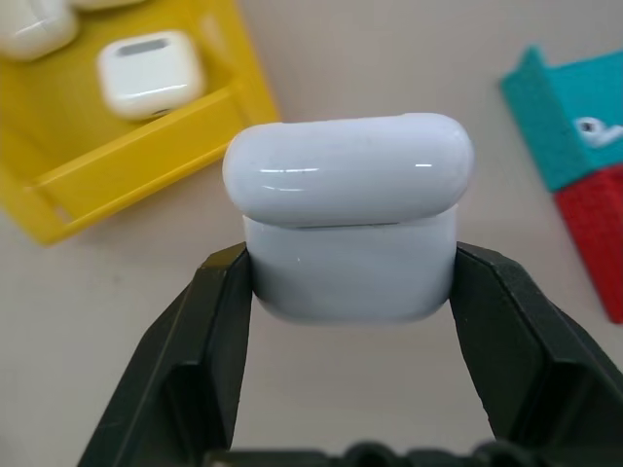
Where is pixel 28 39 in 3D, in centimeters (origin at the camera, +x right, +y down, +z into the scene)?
(-14.7, -10.2, 19.8)

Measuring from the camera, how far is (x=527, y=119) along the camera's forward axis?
208mm

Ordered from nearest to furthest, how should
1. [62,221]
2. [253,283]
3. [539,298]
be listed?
[539,298]
[253,283]
[62,221]

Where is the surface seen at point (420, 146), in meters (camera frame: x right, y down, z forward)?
(0.021, -0.017, 0.076)

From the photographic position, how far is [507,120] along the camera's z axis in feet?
0.704

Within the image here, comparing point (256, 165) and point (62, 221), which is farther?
point (62, 221)

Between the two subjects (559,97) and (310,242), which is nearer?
(310,242)

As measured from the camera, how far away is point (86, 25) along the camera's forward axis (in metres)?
0.212

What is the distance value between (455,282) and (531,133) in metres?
0.159

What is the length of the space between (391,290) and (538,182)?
162 millimetres

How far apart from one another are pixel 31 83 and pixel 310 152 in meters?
0.202

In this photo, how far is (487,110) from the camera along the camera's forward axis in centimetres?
21.6

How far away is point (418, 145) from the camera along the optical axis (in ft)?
0.250

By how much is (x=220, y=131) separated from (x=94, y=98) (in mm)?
87

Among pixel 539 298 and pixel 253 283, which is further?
pixel 253 283

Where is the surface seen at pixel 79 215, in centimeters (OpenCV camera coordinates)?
(-9.4, -0.8, 15.5)

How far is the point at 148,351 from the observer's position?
0.210 ft

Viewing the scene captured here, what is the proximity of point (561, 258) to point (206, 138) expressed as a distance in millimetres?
184

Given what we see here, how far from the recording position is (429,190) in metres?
0.076

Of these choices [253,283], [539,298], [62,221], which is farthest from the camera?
[62,221]

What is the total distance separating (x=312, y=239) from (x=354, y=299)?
17 mm

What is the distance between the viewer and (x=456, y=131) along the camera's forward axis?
7.8 cm

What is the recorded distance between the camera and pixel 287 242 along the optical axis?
8.6 centimetres
